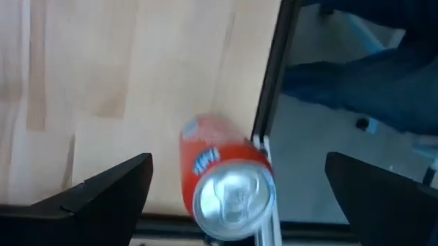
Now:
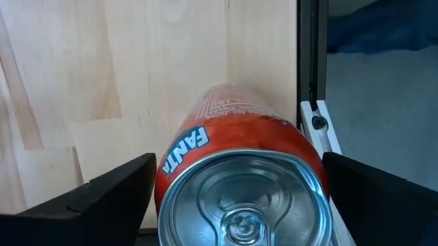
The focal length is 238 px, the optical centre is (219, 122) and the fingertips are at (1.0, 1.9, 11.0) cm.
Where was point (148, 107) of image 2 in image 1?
[146, 116]
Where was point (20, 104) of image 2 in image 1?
[36, 91]
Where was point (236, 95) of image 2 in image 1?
[223, 127]
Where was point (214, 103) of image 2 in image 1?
[213, 132]
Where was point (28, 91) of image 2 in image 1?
[48, 82]
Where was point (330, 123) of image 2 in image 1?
[269, 153]
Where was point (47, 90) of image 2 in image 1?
[65, 85]
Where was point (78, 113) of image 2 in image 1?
[87, 108]
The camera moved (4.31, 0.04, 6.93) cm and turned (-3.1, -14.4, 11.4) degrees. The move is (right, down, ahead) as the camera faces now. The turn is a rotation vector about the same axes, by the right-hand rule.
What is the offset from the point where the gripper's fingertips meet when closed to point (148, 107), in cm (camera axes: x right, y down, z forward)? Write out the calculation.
Match in image 1: (146, 116)
Lens distortion: small
With the camera's turn undone = (146, 116) rotated by (3.1, 14.4, -11.4) degrees = (207, 112)
Disparity in x = 207 - 148 = 59 px
Pixels from centre = 207 - 219 = -12 px
Depth = (focal length * move right - pixels from centre * move ahead) / disparity = (238 * 4.31 - (-12) * 6.93) / 59 = (1025.78 - (-83.16)) / 59 = 1108.94 / 59 = 18.8 cm
Right of the camera = (x - centre x) * depth / focal length = (148 - 219) * 18.8 / 238 = -5.6 cm
Down from the camera = (y - centre y) * depth / focal length = (107 - 122) * 18.8 / 238 = -1.2 cm
Offset = (right, down, depth) - fingertips = (-5.6, -1.2, 18.8) - (1.0, 1.9, 11.0) = (-6.6, -3.1, 7.8) cm
Is that point where the fingertips would close? no
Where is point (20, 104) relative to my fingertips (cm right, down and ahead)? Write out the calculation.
Match in image 1: (36, 91)
Lens distortion: small
With the camera's turn undone = (36, 91) rotated by (3.1, 14.4, -11.4) degrees = (113, 110)
Disparity in x = 113 - 20 = 93 px
Pixels from centre = 113 - 219 = -106 px
Depth = (focal length * move right - pixels from centre * move ahead) / disparity = (238 * 4.31 - (-106) * 6.93) / 93 = (1025.78 - (-734.58)) / 93 = 1760.36 / 93 = 18.9 cm
Right of the camera ≈ -16.0 cm
Down from the camera ≈ -1.5 cm
Offset = (right, down, depth) - fingertips = (-16.0, -1.5, 18.9) - (1.0, 1.9, 11.0) = (-17.0, -3.4, 7.9) cm
Is that point where the fingertips would close? no
